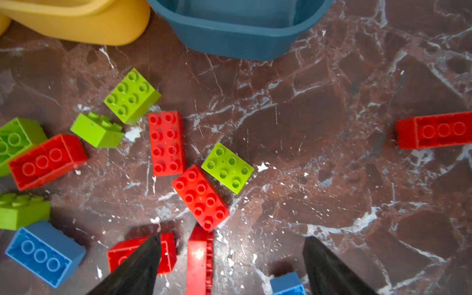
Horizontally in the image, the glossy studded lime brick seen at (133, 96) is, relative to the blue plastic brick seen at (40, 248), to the right.
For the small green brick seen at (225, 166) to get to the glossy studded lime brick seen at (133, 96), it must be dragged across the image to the left.
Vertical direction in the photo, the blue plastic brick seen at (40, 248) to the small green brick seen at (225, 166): up.
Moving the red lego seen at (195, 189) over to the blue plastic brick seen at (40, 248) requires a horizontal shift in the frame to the left.
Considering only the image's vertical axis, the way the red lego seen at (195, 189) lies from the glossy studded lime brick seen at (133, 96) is down.
